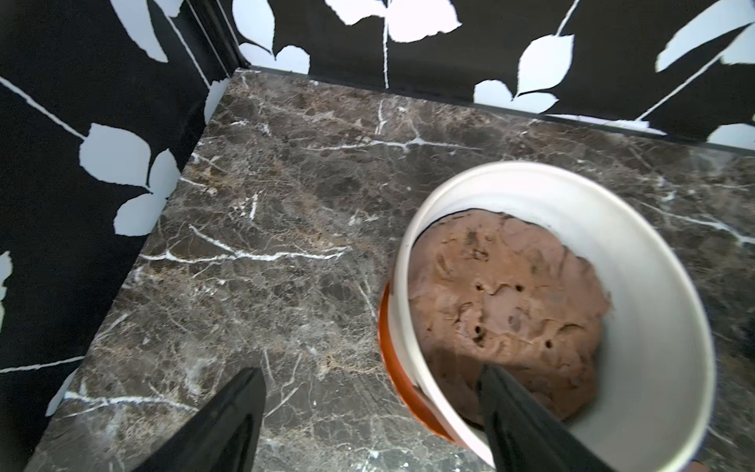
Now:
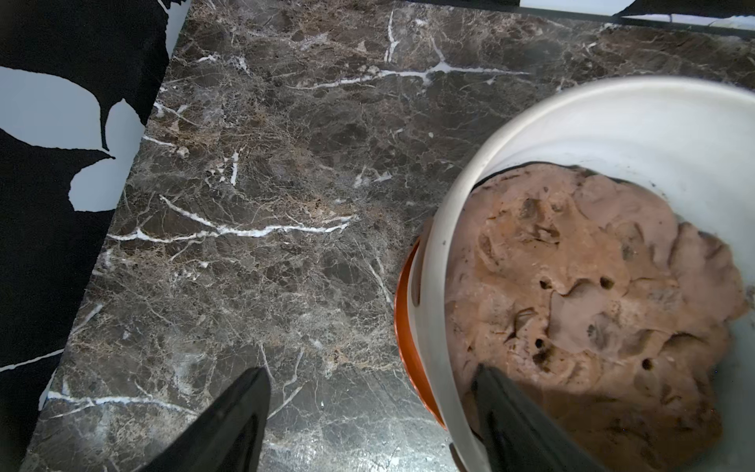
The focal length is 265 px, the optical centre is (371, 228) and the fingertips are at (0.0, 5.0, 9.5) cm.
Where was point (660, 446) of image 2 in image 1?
[558, 401]
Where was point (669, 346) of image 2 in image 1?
[562, 331]
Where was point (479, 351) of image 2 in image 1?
[436, 332]
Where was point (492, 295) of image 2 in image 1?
[444, 293]
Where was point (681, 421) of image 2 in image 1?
[570, 381]
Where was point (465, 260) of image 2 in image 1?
[426, 268]
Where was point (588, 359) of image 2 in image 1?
[509, 339]
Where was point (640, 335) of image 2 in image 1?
[542, 323]
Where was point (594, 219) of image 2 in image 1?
[511, 246]
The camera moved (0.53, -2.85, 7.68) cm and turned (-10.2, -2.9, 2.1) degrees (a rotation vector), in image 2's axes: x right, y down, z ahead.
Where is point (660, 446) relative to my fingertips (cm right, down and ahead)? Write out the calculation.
In image 1: (558, 401)
Lens distortion: small
With the camera's turn undone = (558, 401) rotated by (10.2, 2.9, -2.1) degrees = (566, 338)
Shift in y = 338 - 446 = -108 px
Pixels from centre = 338 - 228 = 110 px
Depth = (focal length * move down - pixels from centre * move ahead) / shift = (265 * (-2.85) - 110 * 7.68) / (-108) = (-755.25 - 844.8) / (-108) = -1600.05 / (-108) = 14.8 cm
Right of the camera ≈ 16.2 cm
Down from the camera ≈ 11.4 cm
From the fingertips = (right, down, depth) - fingertips = (16.2, 11.4, 14.8) - (0.0, 5.0, 9.5) = (16.2, 6.4, 5.3) cm
Is that point where the fingertips would close? no
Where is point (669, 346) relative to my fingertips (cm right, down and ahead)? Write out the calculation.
In image 1: (562, 331)
Lens distortion: small
With the camera's turn undone = (562, 331) rotated by (10.2, 2.9, -2.1) degrees = (576, 275)
Shift in x = 576 - 669 = -93 px
Pixels from centre = 576 - 371 = 205 px
Depth = (focal length * move right - pixels from centre * move ahead) / shift = (265 * 0.53 - 205 * 7.68) / (-93) = (140.45 - 1574.4) / (-93) = -1433.95 / (-93) = 15.4 cm
Right of the camera ≈ 17.4 cm
Down from the camera ≈ 6.5 cm
From the fingertips = (right, down, depth) - fingertips = (17.4, 6.5, 15.4) - (0.0, 5.0, 9.5) = (17.4, 1.5, 5.9) cm
Is that point where the fingertips would close? no
